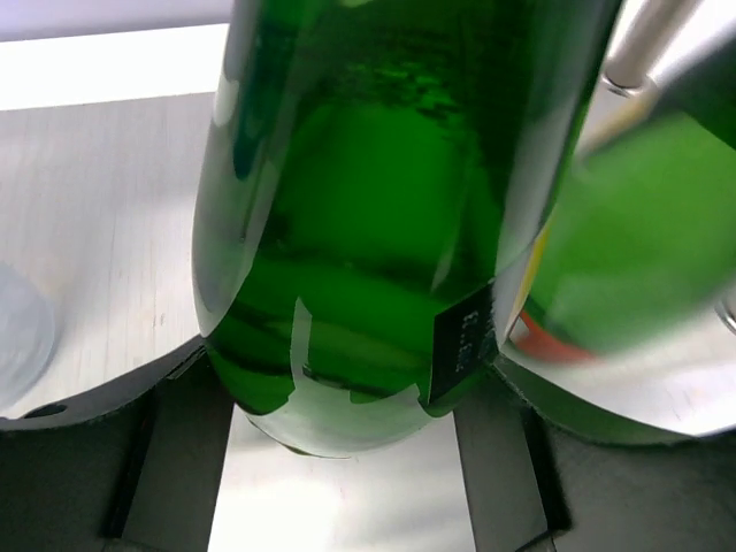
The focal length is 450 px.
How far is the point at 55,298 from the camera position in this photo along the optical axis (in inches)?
7.92

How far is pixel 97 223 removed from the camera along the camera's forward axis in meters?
0.220

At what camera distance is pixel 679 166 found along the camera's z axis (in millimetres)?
121

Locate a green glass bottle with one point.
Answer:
(380, 207)

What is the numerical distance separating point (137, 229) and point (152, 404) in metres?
0.161

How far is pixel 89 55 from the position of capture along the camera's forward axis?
35.3cm

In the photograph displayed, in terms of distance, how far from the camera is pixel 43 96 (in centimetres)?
33.2

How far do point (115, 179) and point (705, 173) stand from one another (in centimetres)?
24.7

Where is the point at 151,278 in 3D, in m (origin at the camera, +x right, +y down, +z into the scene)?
(-0.101, 0.000, 0.209)

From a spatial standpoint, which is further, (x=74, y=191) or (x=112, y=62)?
(x=112, y=62)

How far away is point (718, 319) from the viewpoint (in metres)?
0.214

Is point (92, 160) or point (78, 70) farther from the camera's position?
point (78, 70)

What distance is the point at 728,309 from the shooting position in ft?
0.701

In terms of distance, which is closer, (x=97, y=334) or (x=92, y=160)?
(x=97, y=334)

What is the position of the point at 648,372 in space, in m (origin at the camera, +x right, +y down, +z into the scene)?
(0.128, 0.042, 0.203)

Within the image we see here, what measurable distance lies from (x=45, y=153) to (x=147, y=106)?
5.8 centimetres

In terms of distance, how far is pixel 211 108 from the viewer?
0.254 metres

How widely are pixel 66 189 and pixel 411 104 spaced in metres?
0.229
